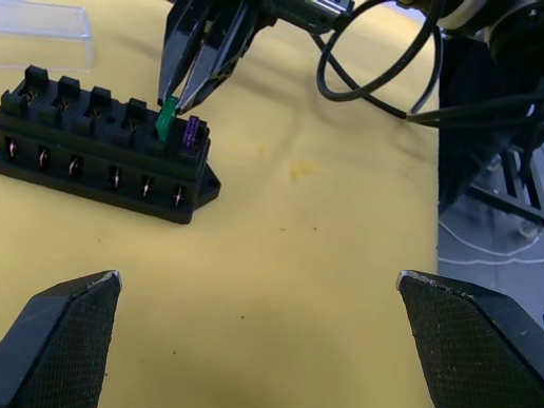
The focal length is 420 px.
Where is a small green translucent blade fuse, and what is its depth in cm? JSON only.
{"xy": [168, 115], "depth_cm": 18.6}
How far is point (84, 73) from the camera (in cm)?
25.4
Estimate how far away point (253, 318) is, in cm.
17.8
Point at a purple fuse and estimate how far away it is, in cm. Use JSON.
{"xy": [193, 123], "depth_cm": 18.6}
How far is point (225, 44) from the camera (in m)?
0.195
